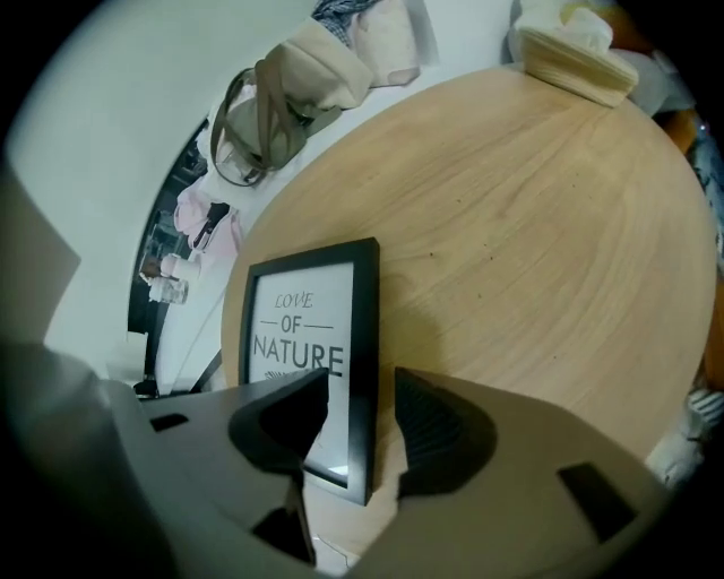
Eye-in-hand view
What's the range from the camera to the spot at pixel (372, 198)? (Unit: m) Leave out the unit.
0.140
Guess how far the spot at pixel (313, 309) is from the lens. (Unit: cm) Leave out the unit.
13.3
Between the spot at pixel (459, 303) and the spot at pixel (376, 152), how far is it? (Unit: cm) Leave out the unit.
17.0
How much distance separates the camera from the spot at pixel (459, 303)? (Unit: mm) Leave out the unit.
97
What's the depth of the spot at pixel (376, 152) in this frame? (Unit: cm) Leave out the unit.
15.3
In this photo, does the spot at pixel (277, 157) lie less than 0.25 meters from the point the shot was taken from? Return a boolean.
False
